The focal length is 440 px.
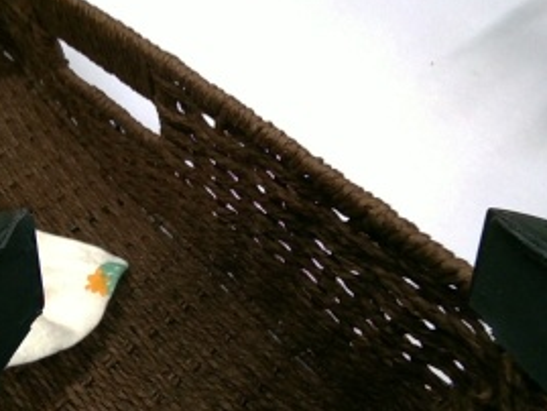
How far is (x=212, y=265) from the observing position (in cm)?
23.3

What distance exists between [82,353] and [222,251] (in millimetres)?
82

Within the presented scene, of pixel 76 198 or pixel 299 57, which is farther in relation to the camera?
pixel 299 57

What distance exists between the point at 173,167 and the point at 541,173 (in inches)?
9.83

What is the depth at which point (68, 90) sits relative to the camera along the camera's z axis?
0.223 metres

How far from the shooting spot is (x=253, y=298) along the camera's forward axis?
22.1 cm

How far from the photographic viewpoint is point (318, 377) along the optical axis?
0.209 m

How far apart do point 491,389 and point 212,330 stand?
0.130 m

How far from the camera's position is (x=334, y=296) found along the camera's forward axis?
0.163 metres

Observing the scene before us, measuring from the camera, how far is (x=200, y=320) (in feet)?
0.710

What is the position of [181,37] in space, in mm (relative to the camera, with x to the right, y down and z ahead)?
(-75, -136, 353)

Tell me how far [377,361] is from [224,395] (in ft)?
0.241

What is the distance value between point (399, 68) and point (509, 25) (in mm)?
132

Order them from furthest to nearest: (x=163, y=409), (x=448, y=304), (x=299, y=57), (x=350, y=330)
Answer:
(x=299, y=57)
(x=163, y=409)
(x=350, y=330)
(x=448, y=304)

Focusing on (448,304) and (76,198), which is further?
(76,198)

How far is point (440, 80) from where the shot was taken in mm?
359

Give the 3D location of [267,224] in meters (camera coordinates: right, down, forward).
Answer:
(-0.003, 0.007, 0.166)

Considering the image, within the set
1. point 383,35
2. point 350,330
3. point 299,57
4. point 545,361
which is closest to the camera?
point 545,361

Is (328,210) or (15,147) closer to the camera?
(328,210)

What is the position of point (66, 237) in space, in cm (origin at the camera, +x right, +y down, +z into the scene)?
(-11.5, 1.7, 23.2)

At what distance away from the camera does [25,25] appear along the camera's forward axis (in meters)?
0.221

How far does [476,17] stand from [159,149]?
1.160 ft

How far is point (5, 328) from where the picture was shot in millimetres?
73
